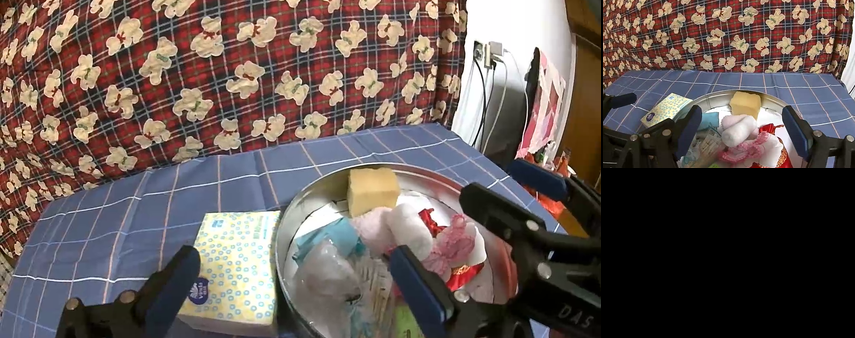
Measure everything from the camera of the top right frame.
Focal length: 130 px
the yellow sponge near column 745, row 104 span across: 2.7 inches
far object the round metal tin near column 773, row 99 vs the red bear-print cloth near column 719, row 3: the red bear-print cloth
